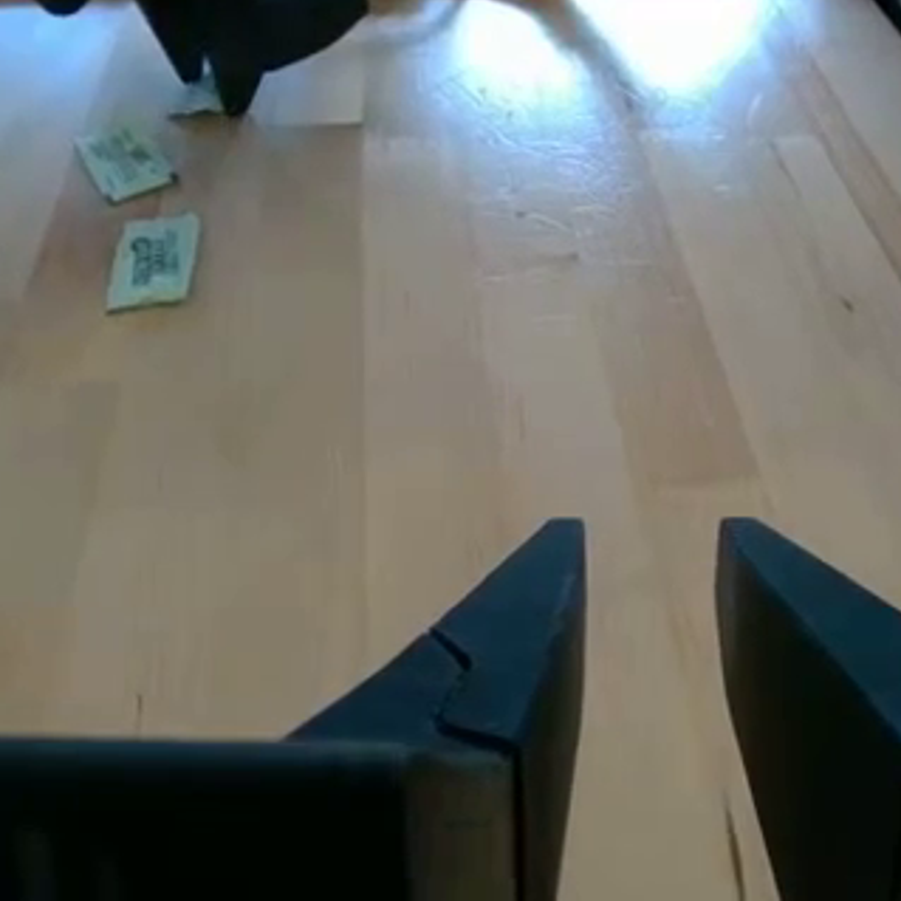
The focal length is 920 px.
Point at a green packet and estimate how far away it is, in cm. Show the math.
Pixel: (156, 247)
Edge pixels: (114, 268), (195, 256)
Size in pixels = √((195 - 114)² + (268 - 256)²) = 82 px
Real size ≈ 3.5 cm
Depth = focal length · real size / size in pixels = 920 · 3.5 / 82 = 39.3 cm
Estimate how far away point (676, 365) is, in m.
0.368
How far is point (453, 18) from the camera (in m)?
0.556
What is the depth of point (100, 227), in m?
0.413
